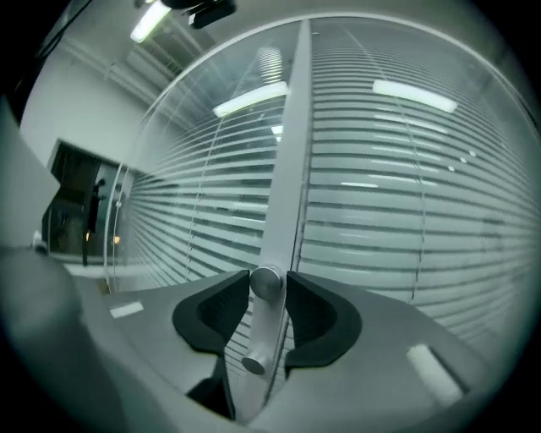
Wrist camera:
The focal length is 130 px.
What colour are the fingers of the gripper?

The fingers of the gripper are black.

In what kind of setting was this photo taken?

An indoor room with glass panels and blinds

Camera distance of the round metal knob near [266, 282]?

0.114 m

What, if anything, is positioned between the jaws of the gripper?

A round metal knob is positioned between the jaws of the gripper.

